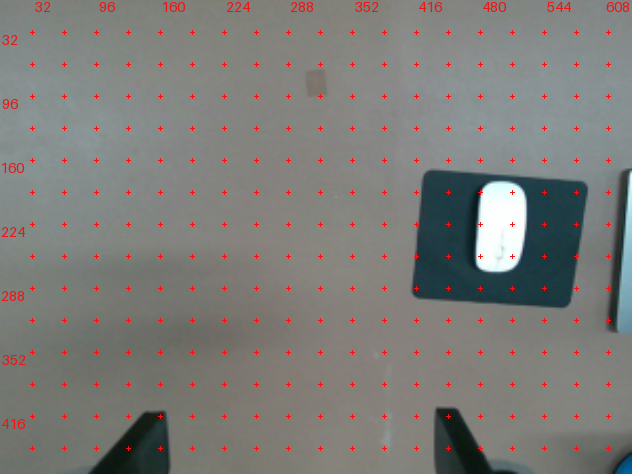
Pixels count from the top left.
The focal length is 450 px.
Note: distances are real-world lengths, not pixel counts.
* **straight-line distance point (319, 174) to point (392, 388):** 294 mm
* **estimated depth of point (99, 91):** 551 mm
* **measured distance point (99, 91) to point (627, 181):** 654 mm
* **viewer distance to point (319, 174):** 556 mm
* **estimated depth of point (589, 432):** 589 mm
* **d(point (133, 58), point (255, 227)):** 246 mm
